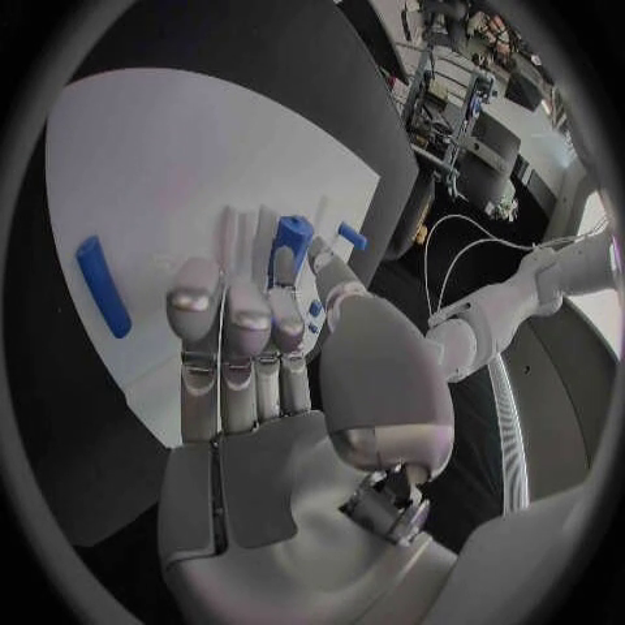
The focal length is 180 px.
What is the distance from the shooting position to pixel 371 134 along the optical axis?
188 mm

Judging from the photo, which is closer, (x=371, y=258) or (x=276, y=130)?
(x=276, y=130)

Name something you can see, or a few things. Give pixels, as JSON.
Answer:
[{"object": "blue peg", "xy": [289, 242]}]

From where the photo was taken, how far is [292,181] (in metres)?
0.14

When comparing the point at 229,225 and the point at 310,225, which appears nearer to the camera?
the point at 229,225

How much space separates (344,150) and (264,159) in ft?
0.36

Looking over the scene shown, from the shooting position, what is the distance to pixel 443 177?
3.030 ft

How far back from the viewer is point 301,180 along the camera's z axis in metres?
0.15

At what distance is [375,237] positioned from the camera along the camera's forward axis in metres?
0.45

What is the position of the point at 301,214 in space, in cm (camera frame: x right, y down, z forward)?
(-0.7, -8.1, 17.2)

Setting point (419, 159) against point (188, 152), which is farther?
point (419, 159)

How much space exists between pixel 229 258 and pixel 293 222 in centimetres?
5.9

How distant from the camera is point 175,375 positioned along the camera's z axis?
143 millimetres

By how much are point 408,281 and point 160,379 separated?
2.56 meters

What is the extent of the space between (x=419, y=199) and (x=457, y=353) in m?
1.26

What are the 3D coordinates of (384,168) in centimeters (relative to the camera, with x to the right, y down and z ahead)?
(14.6, -21.7, 27.1)

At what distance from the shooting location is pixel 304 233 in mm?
139

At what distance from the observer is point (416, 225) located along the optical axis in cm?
119.5
